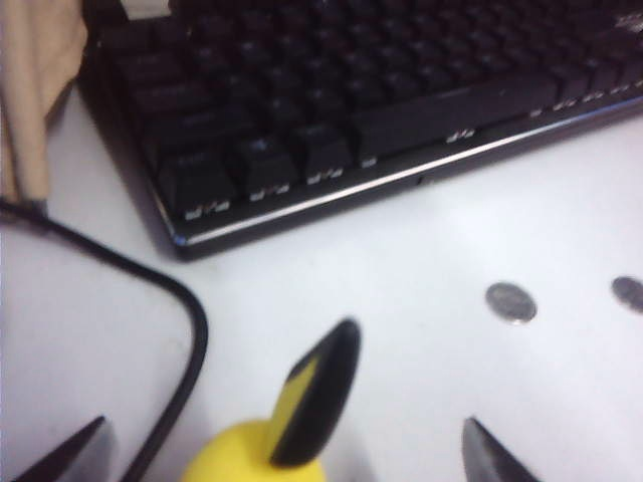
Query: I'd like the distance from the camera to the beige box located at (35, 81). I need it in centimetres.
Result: roughly 15.2 cm
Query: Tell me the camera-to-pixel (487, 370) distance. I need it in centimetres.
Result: roughly 15.1 cm
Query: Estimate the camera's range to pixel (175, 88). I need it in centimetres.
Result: roughly 16.9 cm
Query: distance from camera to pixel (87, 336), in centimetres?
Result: roughly 13.7 cm
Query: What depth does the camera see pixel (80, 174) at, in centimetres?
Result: roughly 18.0 cm
